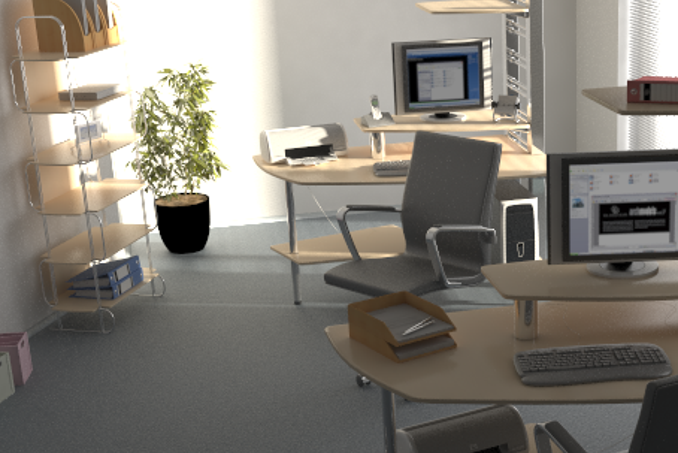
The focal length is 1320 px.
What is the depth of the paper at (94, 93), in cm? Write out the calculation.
Endpoints: (58, 94), (123, 91)
Physical size ≈ 33.1 cm
Size in the image = √((123 − 58)² + (94 − 91)²) = 65 px
Distance = focal length × physical size ÷ size in the image = 1320 × 33.1 ÷ 65 = 672.2 cm
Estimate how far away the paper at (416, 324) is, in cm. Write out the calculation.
Endpoints: (368, 314), (454, 328)
Physical size ≈ 28.5 cm
Size in the image = √((454 − 368)² + (328 − 314)²) = 87 px
Distance = focal length × physical size ÷ size in the image = 1320 × 28.5 ÷ 87 = 432.4 cm
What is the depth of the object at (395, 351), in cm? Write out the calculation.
Endpoints: (349, 336), (456, 346)
Physical size ≈ 35.5 cm
Size in the image = √((456 − 349)² + (346 − 336)²) = 107 px
Distance = focal length × physical size ÷ size in the image = 1320 × 35.5 ÷ 107 = 437.9 cm
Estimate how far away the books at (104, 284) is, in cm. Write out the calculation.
Endpoints: (70, 280), (143, 283)
Physical size ≈ 38.0 cm
Size in the image = √((143 − 70)² + (283 − 280)²) = 73 px
Distance = focal length × physical size ÷ size in the image = 1320 × 38.0 ÷ 73 = 687.1 cm
